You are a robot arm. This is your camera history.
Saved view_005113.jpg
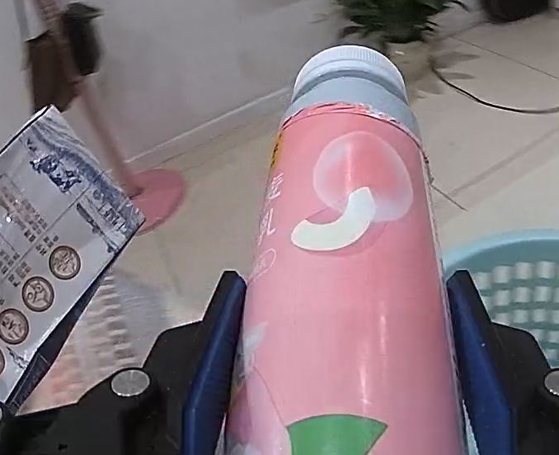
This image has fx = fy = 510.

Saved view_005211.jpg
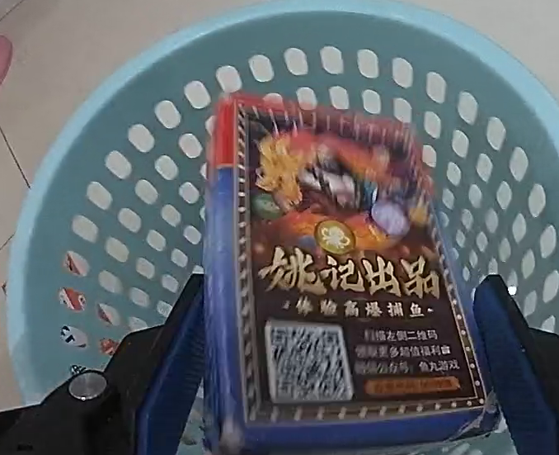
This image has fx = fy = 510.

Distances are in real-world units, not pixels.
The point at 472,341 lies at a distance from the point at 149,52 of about 0.24 m.
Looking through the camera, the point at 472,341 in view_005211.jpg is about 0.10 m away.
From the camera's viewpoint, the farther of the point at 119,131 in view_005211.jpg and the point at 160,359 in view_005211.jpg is the point at 119,131 in view_005211.jpg.
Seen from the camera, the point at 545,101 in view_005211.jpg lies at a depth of 0.19 m.
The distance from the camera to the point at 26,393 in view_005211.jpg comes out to 0.20 m.
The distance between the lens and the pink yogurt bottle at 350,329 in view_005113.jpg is 0.09 m.
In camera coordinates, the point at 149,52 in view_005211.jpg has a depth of 0.27 m.
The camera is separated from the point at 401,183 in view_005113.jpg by 0.12 m.
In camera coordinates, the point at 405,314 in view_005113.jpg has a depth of 0.09 m.
